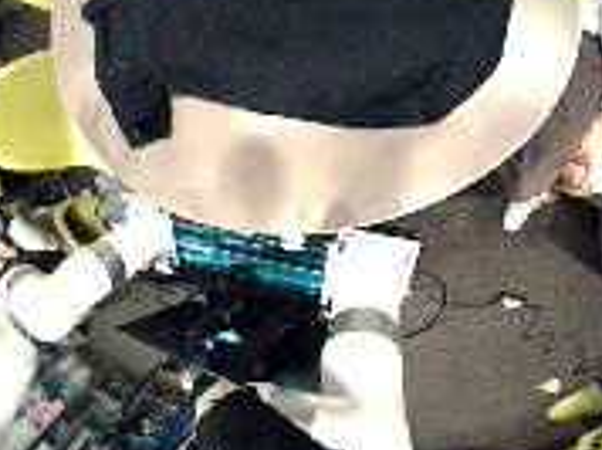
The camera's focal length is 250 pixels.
Q: So how far away from us is pixel x=214, y=76 in this picture?
A: Maybe 294 mm.
Q: Tell me the distance from the viewpoint to the round pale table at x=251, y=187.
A: Close to 348 mm.
Q: Determine the additional camera distance of pixel x=62, y=150 over pixel x=167, y=59.
A: About 444 mm.
